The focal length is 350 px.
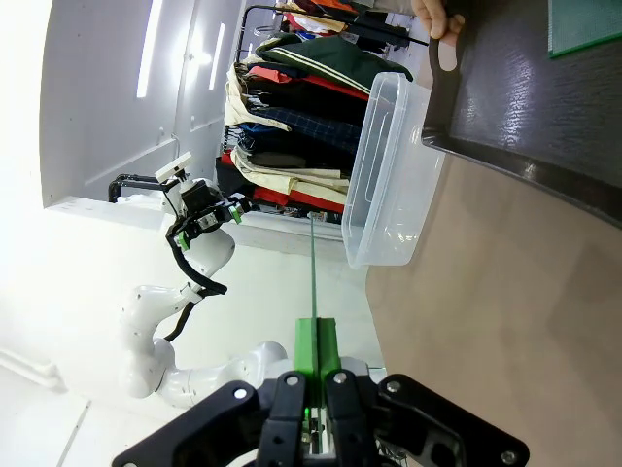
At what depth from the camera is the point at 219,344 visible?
85.07 inches

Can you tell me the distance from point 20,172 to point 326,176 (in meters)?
1.92

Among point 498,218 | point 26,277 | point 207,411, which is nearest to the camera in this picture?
point 207,411

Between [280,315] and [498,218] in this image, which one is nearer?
[498,218]

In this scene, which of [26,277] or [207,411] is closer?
[207,411]

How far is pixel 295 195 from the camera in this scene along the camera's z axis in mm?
1981

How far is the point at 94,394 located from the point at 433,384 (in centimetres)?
320.1

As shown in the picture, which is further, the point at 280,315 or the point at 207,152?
the point at 207,152

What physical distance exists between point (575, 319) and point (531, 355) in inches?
2.42

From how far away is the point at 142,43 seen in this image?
8.226 feet

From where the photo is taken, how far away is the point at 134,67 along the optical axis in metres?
2.53

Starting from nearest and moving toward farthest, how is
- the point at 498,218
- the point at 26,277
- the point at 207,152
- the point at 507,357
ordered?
1. the point at 507,357
2. the point at 498,218
3. the point at 26,277
4. the point at 207,152

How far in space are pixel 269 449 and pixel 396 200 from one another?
47.2 centimetres

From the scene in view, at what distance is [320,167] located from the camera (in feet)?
6.00

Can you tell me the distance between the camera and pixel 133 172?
3.04 metres

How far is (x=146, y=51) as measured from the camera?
8.567 ft

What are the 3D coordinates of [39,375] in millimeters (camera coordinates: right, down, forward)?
(-2508, 1224, 2356)

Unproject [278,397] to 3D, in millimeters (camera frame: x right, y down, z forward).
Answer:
(-11, 52, 109)

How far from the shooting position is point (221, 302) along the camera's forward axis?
2.01 metres

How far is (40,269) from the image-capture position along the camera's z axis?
1940 mm

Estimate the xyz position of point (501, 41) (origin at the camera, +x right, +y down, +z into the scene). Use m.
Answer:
(0.199, -0.210, 0.286)

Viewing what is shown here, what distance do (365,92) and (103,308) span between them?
209.6 centimetres

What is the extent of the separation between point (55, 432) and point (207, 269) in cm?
289.3
